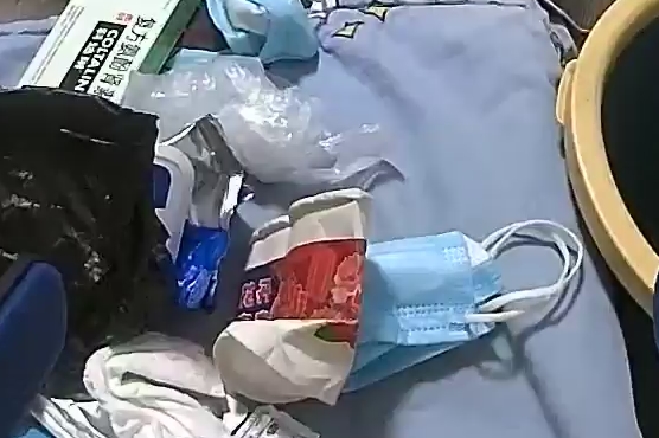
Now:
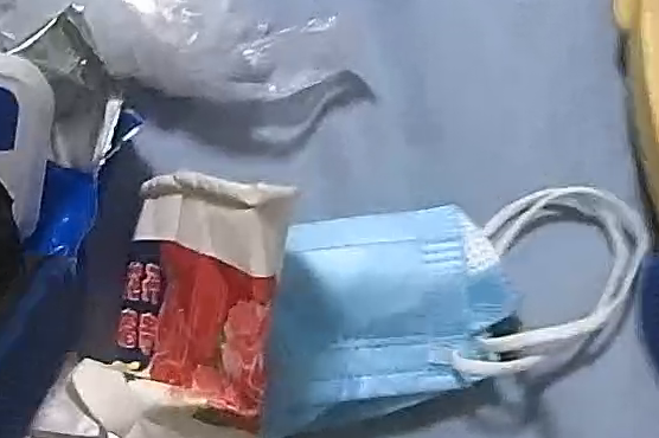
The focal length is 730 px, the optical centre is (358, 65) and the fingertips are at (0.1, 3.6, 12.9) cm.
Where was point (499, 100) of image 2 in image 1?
[485, 175]
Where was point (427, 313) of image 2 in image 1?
[447, 290]
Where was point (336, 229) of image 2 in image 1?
[386, 245]
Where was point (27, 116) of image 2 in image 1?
[177, 186]
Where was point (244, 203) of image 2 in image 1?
[349, 198]
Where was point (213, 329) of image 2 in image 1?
[326, 282]
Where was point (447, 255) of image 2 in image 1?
[457, 255]
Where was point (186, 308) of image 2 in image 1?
[303, 280]
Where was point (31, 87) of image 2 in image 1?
[180, 166]
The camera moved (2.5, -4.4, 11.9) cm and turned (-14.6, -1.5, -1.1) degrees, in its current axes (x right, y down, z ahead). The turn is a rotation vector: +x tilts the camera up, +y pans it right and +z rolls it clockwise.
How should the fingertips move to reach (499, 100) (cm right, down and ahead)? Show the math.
In image 1: (485, 175)
Lens distortion: small
With the camera's turn undone = (485, 175) rotated by (14.6, 1.5, 1.1) degrees = (504, -9)
Disparity in y = -9 - 100 = -109 px
Pixels from centre = -9 - 65 = -74 px
Depth = (focal length * move down - pixels from centre * move ahead) / disparity = (730 * (-4.4) - (-74) * 11.9) / (-109) = (-3212 - (-880.6)) / (-109) = -2331.4 / (-109) = 21.4 cm
Right of the camera = (x - centre x) * depth / focal length = (499 - 358) * 21.4 / 730 = 4.1 cm
Down from the camera = (y - centre y) * depth / focal length = (100 - 65) * 21.4 / 730 = 1.0 cm
From the fingertips = (right, down, depth) - fingertips = (4.1, 1.0, 21.4) - (0.1, 3.6, 12.9) = (4.0, -2.6, 8.5) cm
Between the fingers? no
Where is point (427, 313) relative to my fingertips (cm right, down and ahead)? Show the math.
In image 1: (447, 290)
Lens distortion: small
With the camera's turn undone = (447, 290) rotated by (14.6, 1.5, 1.1) degrees = (460, 99)
Disparity in y = 99 - 313 = -214 px
Pixels from centre = 99 - 65 = 34 px
Depth = (focal length * move down - pixels from centre * move ahead) / disparity = (730 * (-4.4) - 34 * 11.9) / (-214) = (-3212 - 404.6) / (-214) = -3616.6 / (-214) = 16.9 cm
Right of the camera: about 1.7 cm
Down from the camera: about 6.0 cm
From the fingertips = (right, down, depth) - fingertips = (1.7, 6.0, 16.9) - (0.1, 3.6, 12.9) = (1.6, 2.4, 4.0) cm
Between the fingers? no
